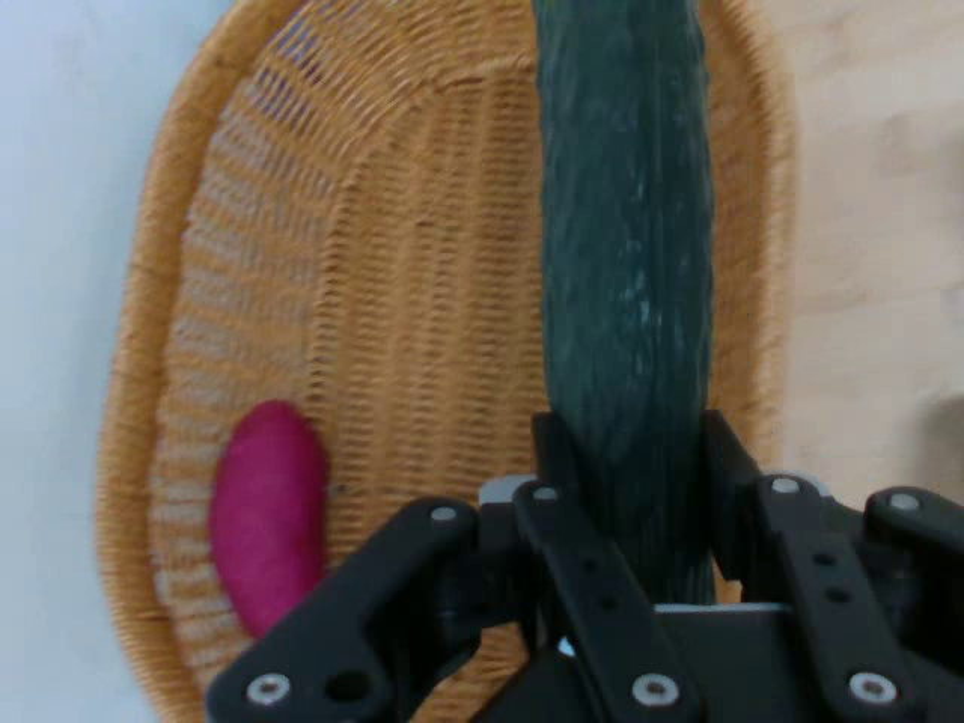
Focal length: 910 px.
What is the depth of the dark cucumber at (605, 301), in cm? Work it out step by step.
True size ≈ 3.2 cm
Endpoints: (544, 303), (711, 298)
Apparent size = √((711 − 544)² + (303 − 298)²) = 167 px
Depth = focal length × true size / apparent size = 910 × 3.2 / 167 = 17.4 cm
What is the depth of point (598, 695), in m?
0.095
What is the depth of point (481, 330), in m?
0.395
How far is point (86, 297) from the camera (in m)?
0.433
